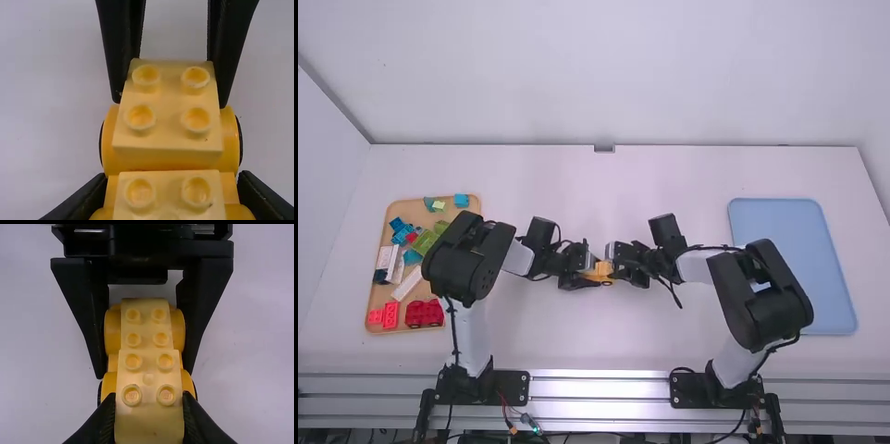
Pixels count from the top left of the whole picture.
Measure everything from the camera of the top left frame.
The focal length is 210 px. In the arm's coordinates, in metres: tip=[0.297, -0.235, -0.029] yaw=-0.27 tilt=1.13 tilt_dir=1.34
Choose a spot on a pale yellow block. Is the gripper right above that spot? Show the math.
Pale yellow block: pixel (168, 203)
Where the gripper would land: (175, 183)
Offset right in the picture ≈ 0.002 m
Offset up in the picture ≈ -0.017 m
Picture right, in the arm's axes = (cos(yaw), sin(yaw)) = (cos(-0.27), sin(-0.27)) = (0.964, -0.267)
Picture up, in the arm's axes = (-sin(yaw), cos(yaw)) = (0.267, 0.964)
Move = offset right × picture right + offset up × picture up = 0.002 × (0.964, -0.267) + (-0.017) × (0.267, 0.964) = (-0.003, -0.017) m
Target = tip + move = (0.297, -0.235) + (-0.003, -0.017) = (0.294, -0.252) m
Length of the move = √((-0.003)² + (-0.017)²) = 0.017 m
Lined up (within 0.02 m)? 0.017 < 0.02, so yes
